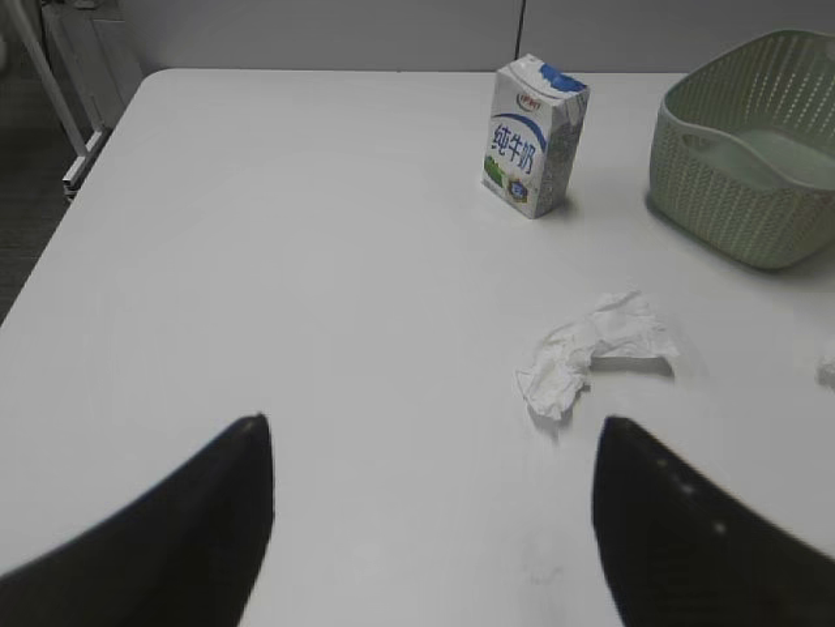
Should a rope on the white waste paper wad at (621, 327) be pulled rightwards to centre it in the frame?
A: no
B: yes
A: no
If a hook dragged the white waste paper wad horizontally until it lined up with the picture's centre, would it move right or left?
A: right
B: left
B: left
